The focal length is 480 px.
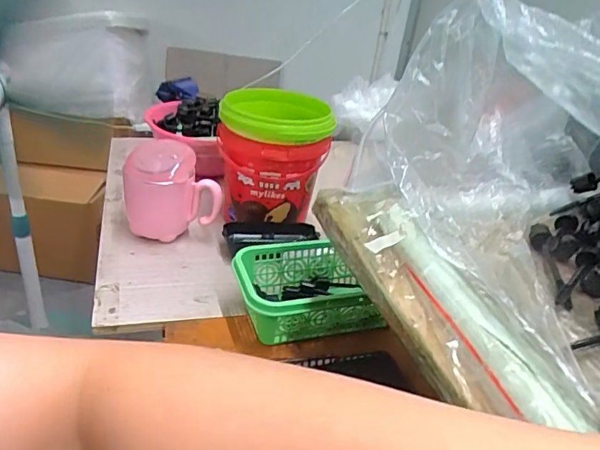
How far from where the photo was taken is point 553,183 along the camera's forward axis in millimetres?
431

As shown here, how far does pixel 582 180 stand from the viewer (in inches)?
16.30

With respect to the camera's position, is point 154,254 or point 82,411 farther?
point 154,254

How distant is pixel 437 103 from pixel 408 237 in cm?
8.8

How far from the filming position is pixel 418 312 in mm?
278

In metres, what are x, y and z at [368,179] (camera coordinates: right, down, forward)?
(0.071, -0.048, 0.511)

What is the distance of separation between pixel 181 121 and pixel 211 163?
0.11m

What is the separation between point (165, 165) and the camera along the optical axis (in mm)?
513

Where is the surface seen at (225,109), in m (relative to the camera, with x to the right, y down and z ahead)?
(-0.084, -0.129, 0.535)

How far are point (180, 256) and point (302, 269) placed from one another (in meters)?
0.14

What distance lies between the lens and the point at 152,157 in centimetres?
51.7

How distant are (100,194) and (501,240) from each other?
1.32 m

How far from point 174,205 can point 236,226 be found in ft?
0.26

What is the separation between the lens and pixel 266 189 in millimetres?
550

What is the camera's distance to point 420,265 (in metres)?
0.30

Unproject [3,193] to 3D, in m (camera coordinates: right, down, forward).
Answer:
(-0.940, -0.099, 1.478)

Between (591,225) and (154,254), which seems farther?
(154,254)

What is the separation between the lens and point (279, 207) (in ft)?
1.85

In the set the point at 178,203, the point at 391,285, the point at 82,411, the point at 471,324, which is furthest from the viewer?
the point at 178,203

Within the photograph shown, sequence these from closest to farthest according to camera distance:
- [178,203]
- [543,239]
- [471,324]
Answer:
[471,324] → [543,239] → [178,203]

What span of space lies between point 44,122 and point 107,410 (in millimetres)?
1346

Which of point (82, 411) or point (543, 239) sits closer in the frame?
point (82, 411)

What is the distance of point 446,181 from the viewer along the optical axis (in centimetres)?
34.1
